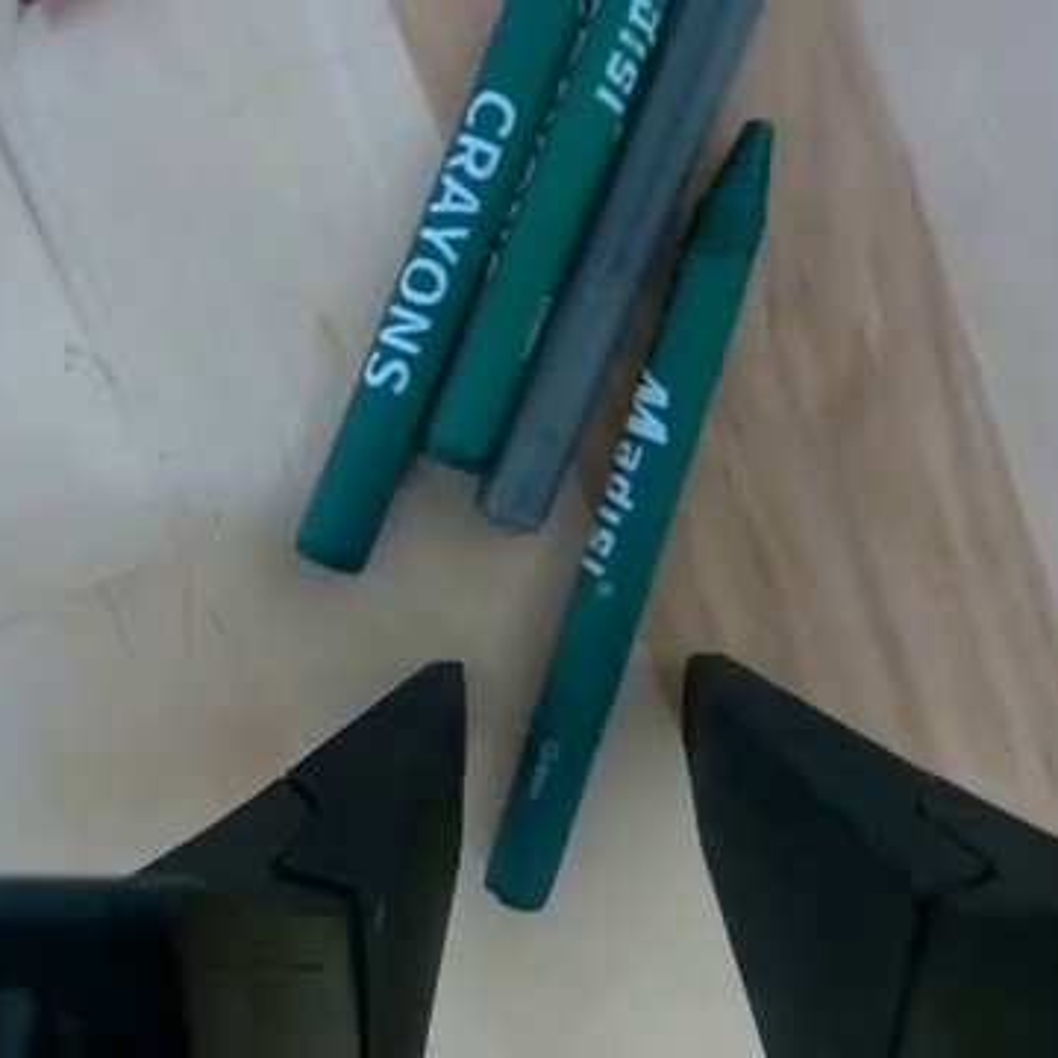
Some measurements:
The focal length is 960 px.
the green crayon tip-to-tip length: 8.9 cm
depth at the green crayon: 10.2 cm
